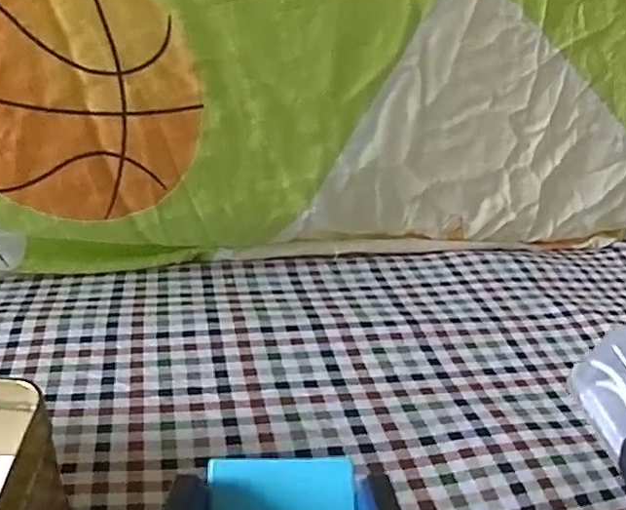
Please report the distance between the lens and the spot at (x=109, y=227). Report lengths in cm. 33.3 cm
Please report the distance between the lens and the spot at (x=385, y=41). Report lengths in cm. 34.2 cm
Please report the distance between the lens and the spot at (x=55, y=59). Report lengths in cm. 28.0 cm
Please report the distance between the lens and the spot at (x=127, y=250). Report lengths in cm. 34.9 cm
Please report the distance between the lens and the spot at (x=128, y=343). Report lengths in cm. 29.6 cm
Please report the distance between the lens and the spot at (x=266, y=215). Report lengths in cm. 36.3 cm
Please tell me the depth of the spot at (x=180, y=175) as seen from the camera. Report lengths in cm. 32.9 cm
